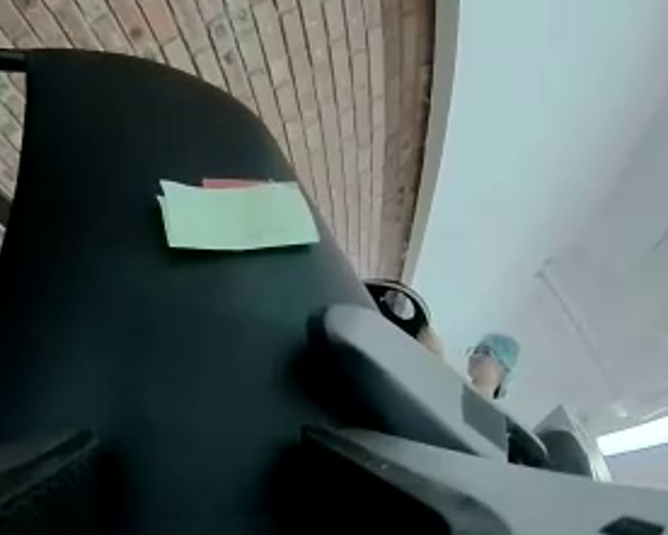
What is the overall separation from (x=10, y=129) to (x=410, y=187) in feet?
4.662

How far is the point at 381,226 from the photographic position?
5.550ft

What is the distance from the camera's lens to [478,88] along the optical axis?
105.5 centimetres

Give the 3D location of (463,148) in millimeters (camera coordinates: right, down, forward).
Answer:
(450, -389, 1255)

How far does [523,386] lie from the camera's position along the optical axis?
3165 millimetres

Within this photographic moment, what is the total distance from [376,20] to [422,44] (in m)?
0.190

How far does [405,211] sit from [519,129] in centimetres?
57.7

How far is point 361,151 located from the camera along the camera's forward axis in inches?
49.35

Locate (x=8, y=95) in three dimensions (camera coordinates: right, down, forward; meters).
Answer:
(-0.694, -0.399, 0.544)

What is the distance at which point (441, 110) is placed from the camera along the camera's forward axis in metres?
1.119

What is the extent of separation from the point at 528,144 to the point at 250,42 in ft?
3.774

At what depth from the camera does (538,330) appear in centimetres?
306.7

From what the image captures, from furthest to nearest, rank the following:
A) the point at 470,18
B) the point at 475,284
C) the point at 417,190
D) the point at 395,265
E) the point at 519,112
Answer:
the point at 475,284, the point at 395,265, the point at 417,190, the point at 519,112, the point at 470,18

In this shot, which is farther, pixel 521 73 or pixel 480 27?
pixel 521 73

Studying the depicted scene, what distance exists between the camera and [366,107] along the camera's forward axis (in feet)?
3.647

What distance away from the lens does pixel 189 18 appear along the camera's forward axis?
2.152 ft

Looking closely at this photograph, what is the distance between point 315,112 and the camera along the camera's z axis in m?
1.035

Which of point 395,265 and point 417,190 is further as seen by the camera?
point 395,265

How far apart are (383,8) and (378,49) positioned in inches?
4.61

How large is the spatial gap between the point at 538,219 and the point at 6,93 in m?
2.415

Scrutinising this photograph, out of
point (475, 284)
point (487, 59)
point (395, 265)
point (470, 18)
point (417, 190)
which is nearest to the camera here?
point (470, 18)

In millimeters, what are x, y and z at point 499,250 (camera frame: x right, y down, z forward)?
(963, -91, 2193)
